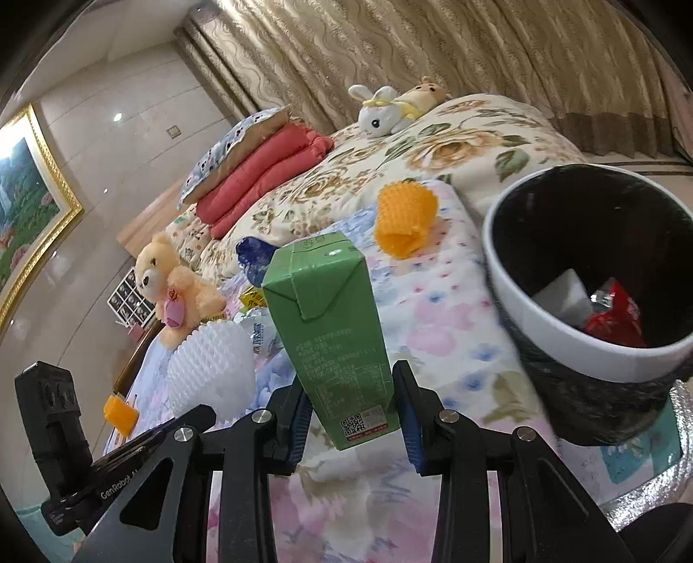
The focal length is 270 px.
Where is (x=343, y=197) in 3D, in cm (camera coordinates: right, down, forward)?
(-1.9, -20.9, 53.3)

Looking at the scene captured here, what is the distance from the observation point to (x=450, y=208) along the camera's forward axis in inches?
11.99

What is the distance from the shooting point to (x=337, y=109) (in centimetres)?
131.5

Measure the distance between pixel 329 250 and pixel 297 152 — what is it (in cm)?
92.8

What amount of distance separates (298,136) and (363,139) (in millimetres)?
253

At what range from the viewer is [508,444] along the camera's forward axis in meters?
0.063

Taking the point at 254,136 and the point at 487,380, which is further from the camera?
the point at 254,136

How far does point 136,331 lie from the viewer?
0.857 metres

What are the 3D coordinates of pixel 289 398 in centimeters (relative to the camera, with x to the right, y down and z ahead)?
(-2.2, 3.6, 8.9)

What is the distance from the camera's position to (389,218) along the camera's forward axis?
0.821 ft

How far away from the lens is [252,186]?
0.884m

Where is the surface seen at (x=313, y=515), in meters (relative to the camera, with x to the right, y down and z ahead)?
(-0.025, 0.141, 0.128)

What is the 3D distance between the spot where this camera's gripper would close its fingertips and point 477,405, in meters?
0.075

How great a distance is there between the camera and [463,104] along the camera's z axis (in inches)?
20.90

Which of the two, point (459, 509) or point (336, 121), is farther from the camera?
point (336, 121)

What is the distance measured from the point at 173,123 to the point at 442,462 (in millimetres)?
2077

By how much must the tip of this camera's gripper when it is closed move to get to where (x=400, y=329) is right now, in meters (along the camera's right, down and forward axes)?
(0.037, -0.011, 0.079)

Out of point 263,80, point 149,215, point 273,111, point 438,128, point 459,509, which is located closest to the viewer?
point 459,509

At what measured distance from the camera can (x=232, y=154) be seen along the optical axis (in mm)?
813

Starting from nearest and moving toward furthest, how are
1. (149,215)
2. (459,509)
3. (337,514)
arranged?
(459,509)
(337,514)
(149,215)

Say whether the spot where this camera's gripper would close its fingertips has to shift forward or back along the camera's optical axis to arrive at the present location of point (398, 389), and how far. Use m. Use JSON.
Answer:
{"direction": "back", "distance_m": 0.029}

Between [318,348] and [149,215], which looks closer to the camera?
[318,348]

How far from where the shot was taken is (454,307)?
0.190 metres

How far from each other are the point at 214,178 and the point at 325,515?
42.58 inches

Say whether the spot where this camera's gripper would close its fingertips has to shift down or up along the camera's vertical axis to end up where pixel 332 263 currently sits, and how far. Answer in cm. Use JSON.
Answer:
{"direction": "up", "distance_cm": 4.6}

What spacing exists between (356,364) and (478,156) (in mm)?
400
